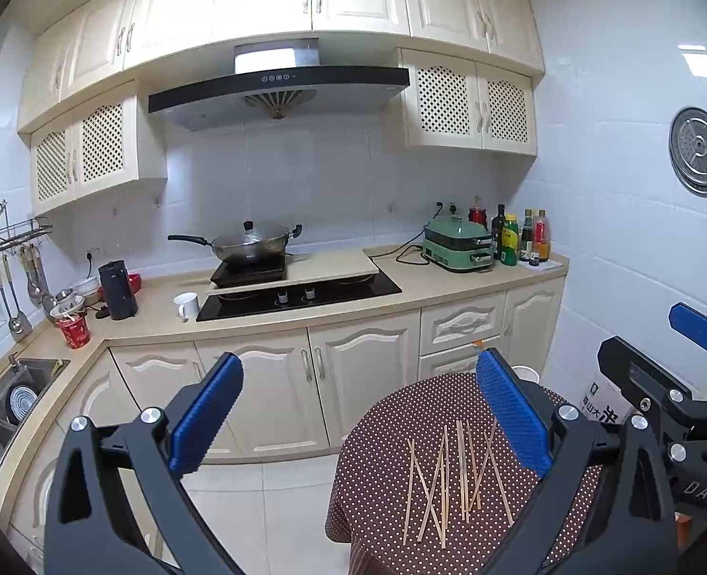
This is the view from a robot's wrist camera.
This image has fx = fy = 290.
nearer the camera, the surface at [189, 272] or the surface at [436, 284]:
the surface at [436, 284]
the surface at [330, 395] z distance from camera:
1.068m
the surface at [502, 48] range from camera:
0.831m
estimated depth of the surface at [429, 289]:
1.051m
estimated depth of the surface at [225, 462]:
1.128m
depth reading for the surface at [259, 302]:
1.036m
